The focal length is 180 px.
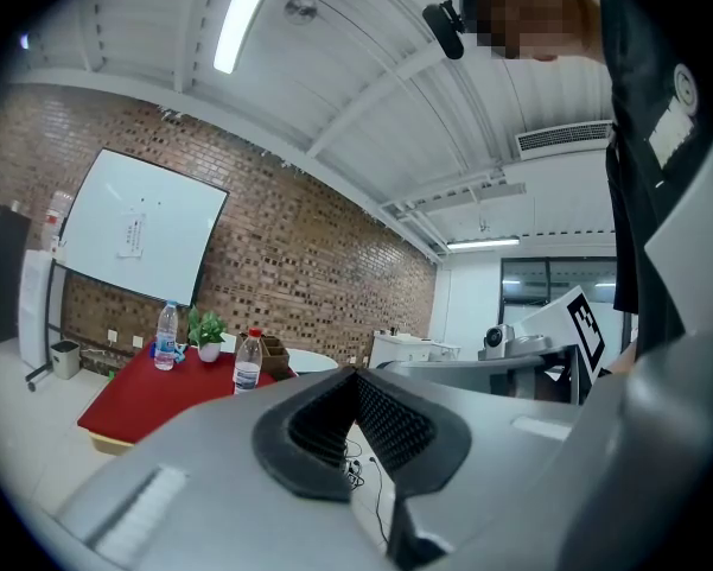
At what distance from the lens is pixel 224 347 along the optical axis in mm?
1018

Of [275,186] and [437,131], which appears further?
[275,186]

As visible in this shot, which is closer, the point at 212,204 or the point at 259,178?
the point at 212,204

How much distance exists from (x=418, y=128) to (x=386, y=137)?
14.51 inches

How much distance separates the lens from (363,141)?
5.799ft

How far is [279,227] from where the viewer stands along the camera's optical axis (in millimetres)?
1713

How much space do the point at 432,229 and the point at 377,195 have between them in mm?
1075

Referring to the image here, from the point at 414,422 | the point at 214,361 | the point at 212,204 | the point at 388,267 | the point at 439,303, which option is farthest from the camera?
the point at 439,303

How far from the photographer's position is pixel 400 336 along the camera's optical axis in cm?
293.0

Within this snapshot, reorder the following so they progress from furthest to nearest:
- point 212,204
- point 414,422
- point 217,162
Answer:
point 217,162
point 212,204
point 414,422

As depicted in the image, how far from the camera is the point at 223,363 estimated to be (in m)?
0.60

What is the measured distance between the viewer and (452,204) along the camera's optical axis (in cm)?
231.1

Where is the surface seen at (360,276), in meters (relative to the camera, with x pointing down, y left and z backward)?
(-0.131, -0.049, -2.452)

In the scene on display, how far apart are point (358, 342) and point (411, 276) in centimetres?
160.7

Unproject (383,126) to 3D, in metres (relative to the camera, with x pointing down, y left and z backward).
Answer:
(-1.700, -0.297, -1.523)

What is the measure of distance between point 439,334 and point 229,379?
387.9 cm

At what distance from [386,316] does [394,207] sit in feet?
6.01

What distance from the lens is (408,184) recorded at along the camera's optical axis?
2.33m

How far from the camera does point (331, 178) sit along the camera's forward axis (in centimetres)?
208.3

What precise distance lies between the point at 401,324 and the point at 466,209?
225.3cm

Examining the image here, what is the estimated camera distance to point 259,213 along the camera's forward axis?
1568mm

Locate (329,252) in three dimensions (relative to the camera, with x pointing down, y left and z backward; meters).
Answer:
(-0.402, 0.329, -2.120)

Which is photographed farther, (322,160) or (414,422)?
(322,160)
